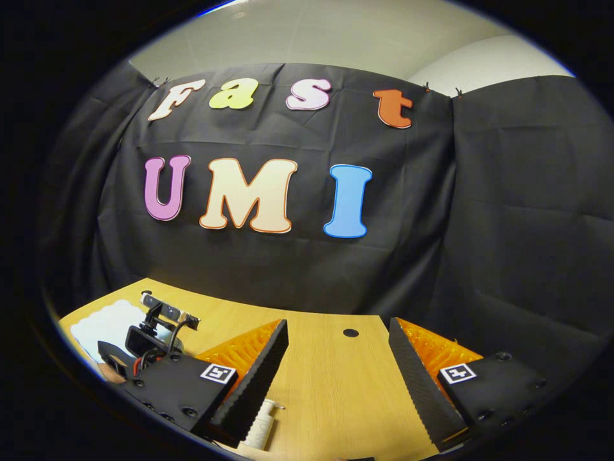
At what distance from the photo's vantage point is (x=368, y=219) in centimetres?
78.0

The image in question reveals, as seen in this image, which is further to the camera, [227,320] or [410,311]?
[410,311]

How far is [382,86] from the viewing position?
0.783 meters

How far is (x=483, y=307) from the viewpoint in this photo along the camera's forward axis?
48.8 centimetres

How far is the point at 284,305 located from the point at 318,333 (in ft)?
0.786

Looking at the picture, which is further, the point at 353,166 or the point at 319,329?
the point at 353,166

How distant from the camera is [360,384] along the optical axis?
0.358 m

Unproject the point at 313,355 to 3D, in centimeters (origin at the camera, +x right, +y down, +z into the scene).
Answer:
(0.3, 40.8, 49.2)

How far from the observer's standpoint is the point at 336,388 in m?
0.350

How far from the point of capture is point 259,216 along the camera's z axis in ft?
2.561

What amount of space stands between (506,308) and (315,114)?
1.176 metres

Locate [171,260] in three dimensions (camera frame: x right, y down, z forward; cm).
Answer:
(-63.9, 14.6, 79.3)

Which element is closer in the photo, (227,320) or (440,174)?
(227,320)

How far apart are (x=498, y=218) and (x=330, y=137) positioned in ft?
2.519

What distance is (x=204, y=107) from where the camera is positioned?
2.549 feet

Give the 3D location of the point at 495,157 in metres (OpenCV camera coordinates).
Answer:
(0.723, -0.349, 0.500)

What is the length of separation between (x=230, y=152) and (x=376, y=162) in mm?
615

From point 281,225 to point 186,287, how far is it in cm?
57.0

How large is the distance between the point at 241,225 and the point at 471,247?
910 millimetres

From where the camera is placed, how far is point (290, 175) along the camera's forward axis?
0.778 m

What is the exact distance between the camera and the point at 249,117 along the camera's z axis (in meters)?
0.790

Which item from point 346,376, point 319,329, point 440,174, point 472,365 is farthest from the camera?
point 440,174

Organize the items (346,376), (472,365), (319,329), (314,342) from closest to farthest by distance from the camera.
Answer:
(472,365)
(346,376)
(314,342)
(319,329)
